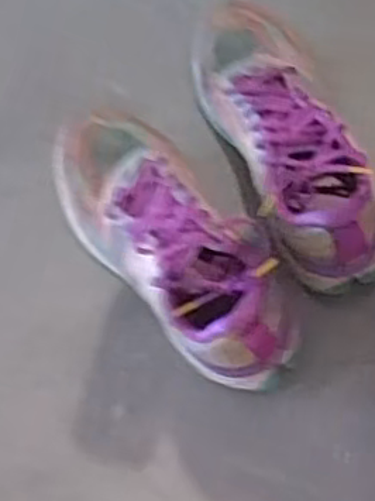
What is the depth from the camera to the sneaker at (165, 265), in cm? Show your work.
Opposite edges: (69, 126), (286, 367)
True span across the view: about 25.6 cm
Apparent span = sqrt((286 - 69)^2 + (367 - 126)^2) = 324 px
Focal length: about 790 px
Depth = focal length * true span / apparent span = 790 * 25.6 / 324 = 62.4 cm
